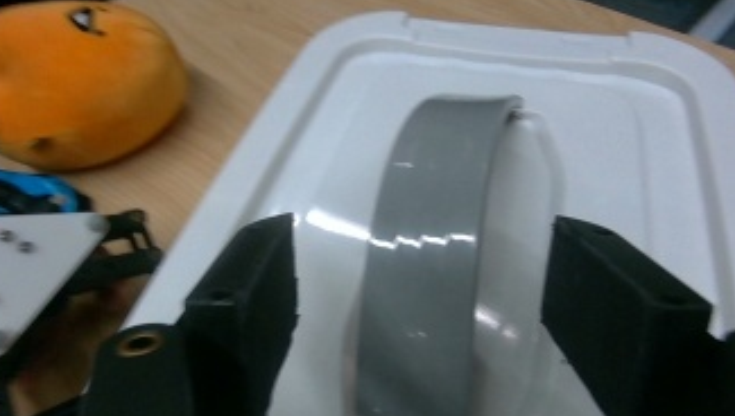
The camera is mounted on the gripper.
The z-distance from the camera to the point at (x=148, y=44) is 33.1 cm.
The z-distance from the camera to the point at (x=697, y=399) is 6.9 cm.
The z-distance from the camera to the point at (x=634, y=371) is 7.2 cm.
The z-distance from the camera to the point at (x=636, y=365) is 7.2 cm.
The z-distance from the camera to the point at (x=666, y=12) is 148.7 cm.
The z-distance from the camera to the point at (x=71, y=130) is 31.4 cm.
